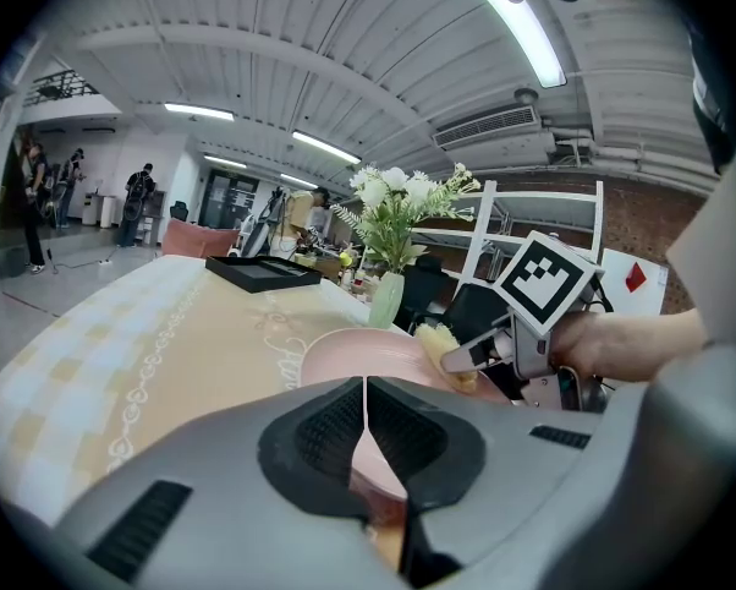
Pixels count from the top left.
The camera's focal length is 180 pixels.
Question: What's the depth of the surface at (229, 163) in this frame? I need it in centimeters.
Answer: Roughly 336.7 centimeters

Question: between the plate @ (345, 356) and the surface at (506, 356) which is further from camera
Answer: The plate @ (345, 356)

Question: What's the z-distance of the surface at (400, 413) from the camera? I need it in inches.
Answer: Roughly 3.0 inches

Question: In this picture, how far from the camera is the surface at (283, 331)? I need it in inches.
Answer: Roughly 10.5 inches

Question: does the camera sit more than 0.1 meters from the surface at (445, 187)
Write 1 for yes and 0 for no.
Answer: 1

